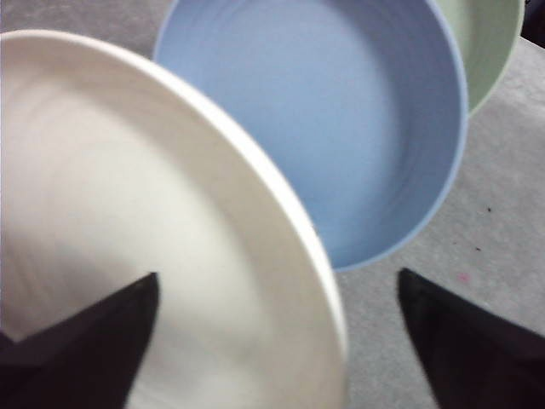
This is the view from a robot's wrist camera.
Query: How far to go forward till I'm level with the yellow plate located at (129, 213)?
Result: Something like 3.4 cm.
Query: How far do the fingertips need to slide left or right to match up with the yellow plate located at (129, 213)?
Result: From here, 6.2 cm to the left.
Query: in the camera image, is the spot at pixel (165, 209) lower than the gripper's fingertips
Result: No.
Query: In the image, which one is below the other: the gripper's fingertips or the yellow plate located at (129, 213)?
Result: The gripper's fingertips appear below the yellow plate located at (129, 213) in the image.
